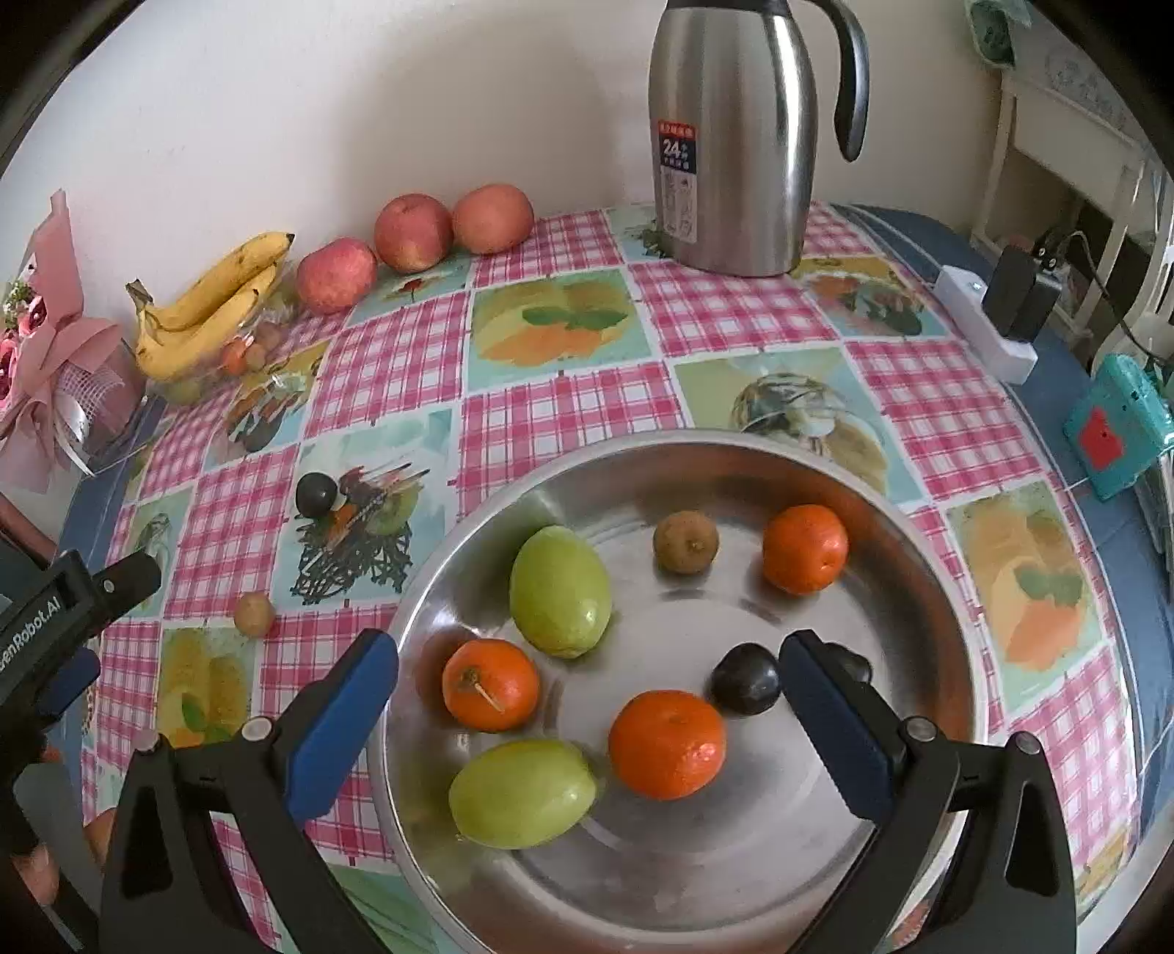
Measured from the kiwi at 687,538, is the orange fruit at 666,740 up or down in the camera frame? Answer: down
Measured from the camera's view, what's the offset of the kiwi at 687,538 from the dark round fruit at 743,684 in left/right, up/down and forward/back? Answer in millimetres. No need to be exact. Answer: left by 16, then up by 51, then forward by 29
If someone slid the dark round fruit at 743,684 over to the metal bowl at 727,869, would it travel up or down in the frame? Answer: down
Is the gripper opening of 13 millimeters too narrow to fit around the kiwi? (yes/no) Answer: yes
